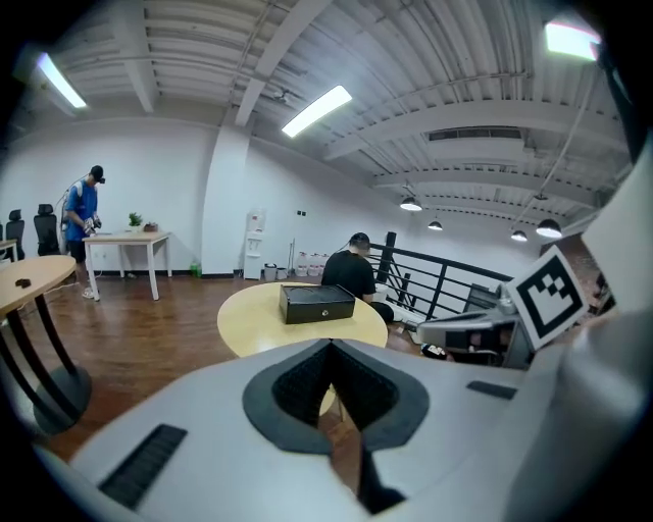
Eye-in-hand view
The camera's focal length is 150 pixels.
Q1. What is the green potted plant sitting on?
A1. The potted plant is on the white-legged table by the wall.

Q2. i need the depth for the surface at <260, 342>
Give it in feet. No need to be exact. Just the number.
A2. 1

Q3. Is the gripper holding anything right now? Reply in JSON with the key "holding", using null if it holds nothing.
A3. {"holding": null}

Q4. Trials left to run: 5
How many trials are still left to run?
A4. There are 5 trials left to run.

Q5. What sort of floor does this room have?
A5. The room has a brown, wood-look floor.

